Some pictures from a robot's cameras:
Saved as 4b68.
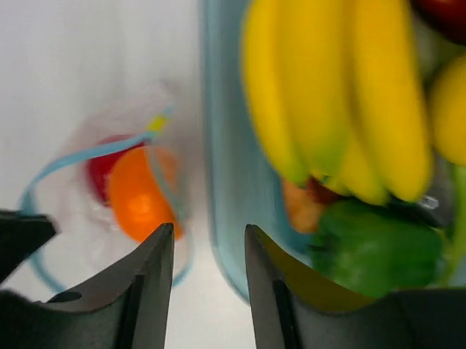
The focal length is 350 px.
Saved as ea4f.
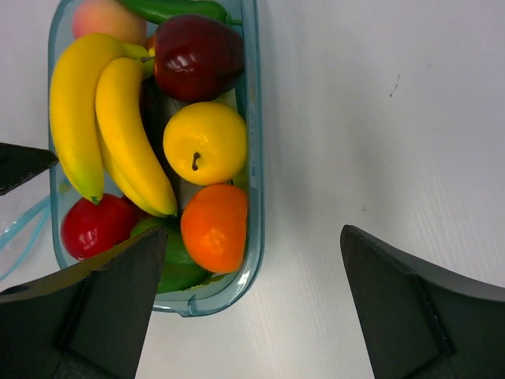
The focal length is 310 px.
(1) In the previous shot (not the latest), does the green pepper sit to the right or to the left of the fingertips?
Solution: right
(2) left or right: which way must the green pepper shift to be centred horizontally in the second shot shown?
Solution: right
